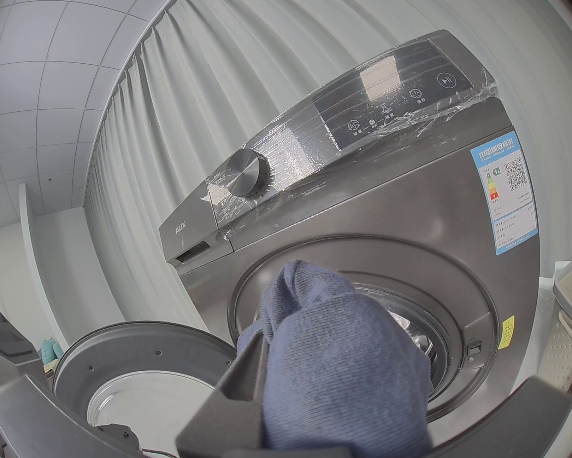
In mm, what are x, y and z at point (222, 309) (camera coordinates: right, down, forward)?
(-124, 157, 328)

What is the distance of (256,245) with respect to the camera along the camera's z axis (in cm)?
24.7

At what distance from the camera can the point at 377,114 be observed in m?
0.15

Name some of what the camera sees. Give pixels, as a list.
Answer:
- plain white wall [70, 266]

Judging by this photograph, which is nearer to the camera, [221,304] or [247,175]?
[247,175]

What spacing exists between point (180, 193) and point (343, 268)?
3.728ft

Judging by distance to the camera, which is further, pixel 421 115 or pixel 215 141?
pixel 215 141

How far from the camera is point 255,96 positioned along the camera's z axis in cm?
73.3

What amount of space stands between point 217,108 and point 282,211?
93.2 centimetres

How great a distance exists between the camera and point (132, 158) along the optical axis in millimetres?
1228

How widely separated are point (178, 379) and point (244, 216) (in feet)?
1.02

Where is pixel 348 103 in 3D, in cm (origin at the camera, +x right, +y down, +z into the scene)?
(6.4, -12.5, 15.8)

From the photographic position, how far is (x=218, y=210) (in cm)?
25.5

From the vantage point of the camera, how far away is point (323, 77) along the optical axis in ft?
2.04

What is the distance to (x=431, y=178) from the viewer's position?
144mm

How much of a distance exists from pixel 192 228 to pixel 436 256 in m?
0.35

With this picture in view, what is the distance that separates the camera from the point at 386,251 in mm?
183

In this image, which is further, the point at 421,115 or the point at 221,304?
the point at 221,304
